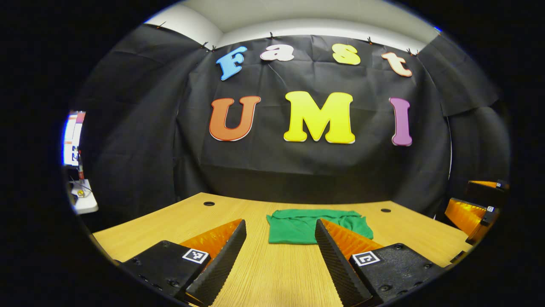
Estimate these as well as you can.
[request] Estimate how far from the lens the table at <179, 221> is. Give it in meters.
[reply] It's about 0.313 m away.
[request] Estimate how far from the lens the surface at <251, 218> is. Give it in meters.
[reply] It's about 0.434 m away.
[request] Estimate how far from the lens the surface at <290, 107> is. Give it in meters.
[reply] It's about 0.624 m away.
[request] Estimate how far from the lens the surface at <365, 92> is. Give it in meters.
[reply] It's about 0.591 m away.
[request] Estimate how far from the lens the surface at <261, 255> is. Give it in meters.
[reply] It's about 0.230 m away.
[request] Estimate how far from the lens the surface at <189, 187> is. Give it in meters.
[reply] It's about 0.665 m away.
